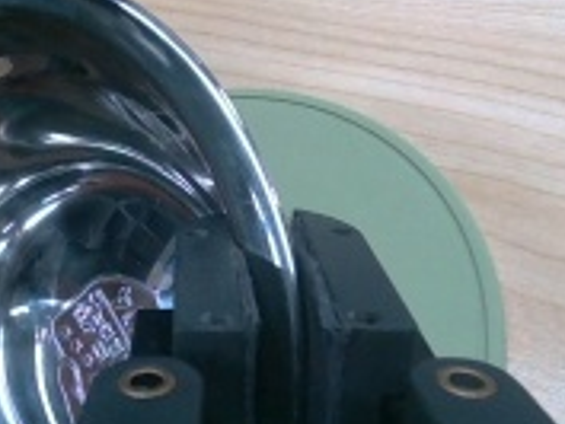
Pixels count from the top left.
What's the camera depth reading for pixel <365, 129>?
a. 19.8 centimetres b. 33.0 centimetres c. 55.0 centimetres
a.
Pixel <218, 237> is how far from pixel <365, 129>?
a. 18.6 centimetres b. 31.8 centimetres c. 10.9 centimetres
c.
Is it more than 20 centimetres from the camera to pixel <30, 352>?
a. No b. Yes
a.
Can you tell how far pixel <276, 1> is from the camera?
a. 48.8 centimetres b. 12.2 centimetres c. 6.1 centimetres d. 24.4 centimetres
d.
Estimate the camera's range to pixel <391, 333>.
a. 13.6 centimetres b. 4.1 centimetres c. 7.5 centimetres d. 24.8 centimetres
c.
